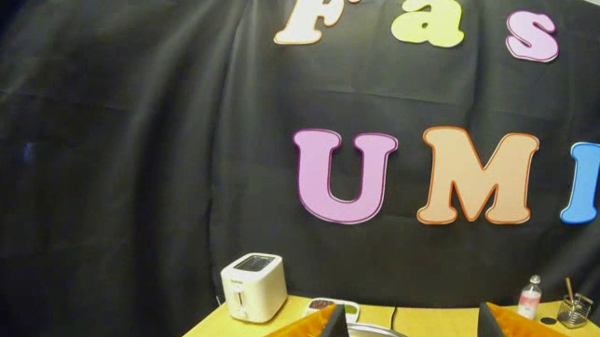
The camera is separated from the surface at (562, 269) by 61 cm.
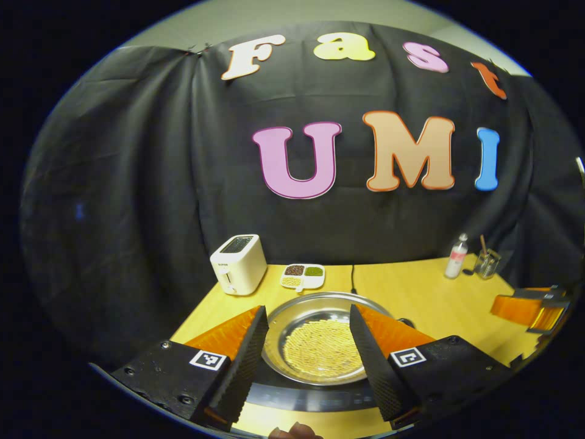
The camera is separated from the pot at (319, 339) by 34 cm.
